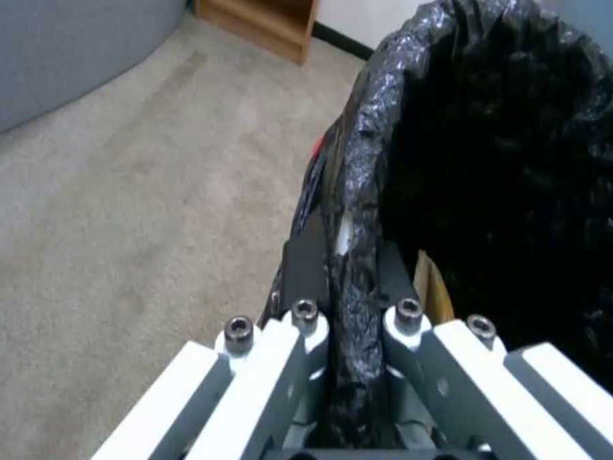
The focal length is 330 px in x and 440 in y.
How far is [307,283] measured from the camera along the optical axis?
105 millimetres

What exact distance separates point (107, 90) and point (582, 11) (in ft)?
4.892

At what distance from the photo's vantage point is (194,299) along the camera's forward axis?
1.609ft

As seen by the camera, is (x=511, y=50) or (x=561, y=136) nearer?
(x=511, y=50)

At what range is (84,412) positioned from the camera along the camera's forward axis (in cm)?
36.2

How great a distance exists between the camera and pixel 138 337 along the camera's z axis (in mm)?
430

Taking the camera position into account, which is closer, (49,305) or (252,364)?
(252,364)

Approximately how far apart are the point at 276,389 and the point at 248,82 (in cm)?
96.0

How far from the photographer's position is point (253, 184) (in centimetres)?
69.2

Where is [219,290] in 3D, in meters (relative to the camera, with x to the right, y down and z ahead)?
(-0.134, 0.071, 0.513)

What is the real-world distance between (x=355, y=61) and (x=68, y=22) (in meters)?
1.030

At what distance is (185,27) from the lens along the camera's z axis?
3.374ft

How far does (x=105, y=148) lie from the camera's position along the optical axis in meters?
0.611

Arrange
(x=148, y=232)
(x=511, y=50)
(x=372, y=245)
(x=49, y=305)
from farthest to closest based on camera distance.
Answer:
(x=148, y=232) > (x=49, y=305) > (x=511, y=50) > (x=372, y=245)

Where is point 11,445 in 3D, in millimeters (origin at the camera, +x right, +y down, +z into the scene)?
(-297, 162, 327)

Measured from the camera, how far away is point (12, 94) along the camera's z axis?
1.780 ft

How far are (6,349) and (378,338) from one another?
1.525 feet

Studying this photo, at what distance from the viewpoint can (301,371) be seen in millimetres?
88

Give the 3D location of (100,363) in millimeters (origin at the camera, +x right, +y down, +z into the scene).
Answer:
(-250, 122, 397)

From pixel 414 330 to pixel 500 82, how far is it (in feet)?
0.422

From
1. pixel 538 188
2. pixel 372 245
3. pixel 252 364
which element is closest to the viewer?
pixel 252 364

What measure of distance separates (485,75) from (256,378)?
158 mm

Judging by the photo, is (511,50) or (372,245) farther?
(511,50)
